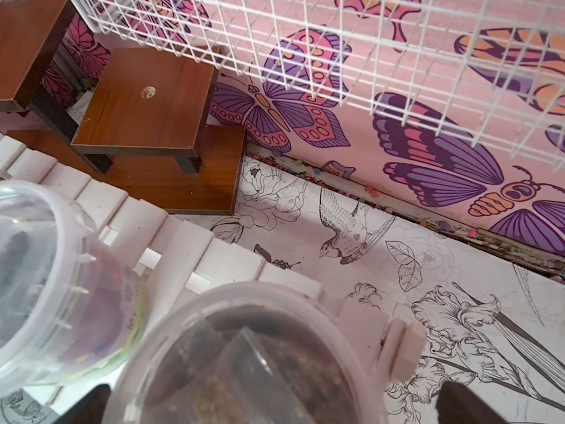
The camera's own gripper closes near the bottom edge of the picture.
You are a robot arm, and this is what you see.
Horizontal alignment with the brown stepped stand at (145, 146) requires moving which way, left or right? left
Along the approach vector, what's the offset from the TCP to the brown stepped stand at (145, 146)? 11.7 in ahead.
